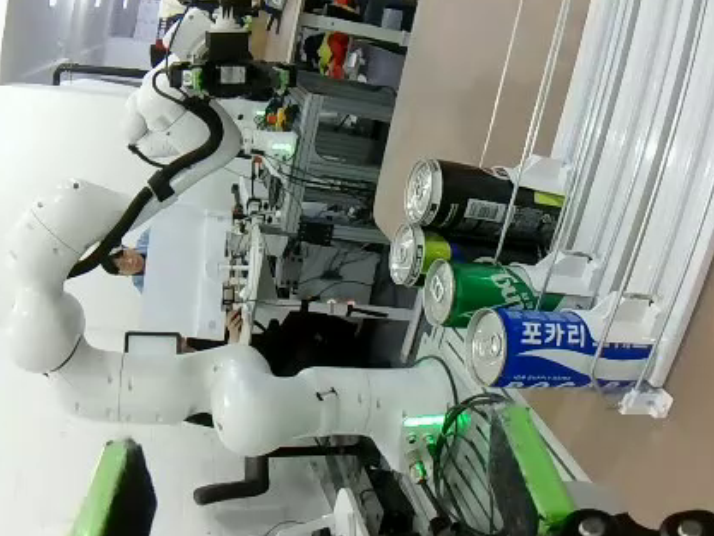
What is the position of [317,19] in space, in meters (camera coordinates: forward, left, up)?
(2.227, 0.150, 0.938)

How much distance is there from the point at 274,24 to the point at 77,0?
128.20 inches

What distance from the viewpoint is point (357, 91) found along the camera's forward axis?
2.659 metres

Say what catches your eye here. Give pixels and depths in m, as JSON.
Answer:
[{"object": "cans", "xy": [517, 286], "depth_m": 0.463}]

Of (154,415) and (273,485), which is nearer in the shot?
(154,415)

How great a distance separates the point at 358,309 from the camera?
322.3 cm

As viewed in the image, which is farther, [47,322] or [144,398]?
[144,398]

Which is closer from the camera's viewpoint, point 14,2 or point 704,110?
point 704,110

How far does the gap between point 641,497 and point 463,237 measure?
258mm

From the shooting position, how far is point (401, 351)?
10.518 feet

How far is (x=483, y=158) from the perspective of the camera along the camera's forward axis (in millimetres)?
711

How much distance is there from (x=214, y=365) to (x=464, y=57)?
587 mm

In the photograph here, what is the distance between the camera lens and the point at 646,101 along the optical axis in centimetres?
44.1

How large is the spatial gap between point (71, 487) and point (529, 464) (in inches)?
133.75

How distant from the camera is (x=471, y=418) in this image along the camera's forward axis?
0.939 meters

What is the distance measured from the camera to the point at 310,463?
3661 millimetres

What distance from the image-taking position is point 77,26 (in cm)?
482.8

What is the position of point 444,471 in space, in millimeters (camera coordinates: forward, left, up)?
(981, -143, -335)
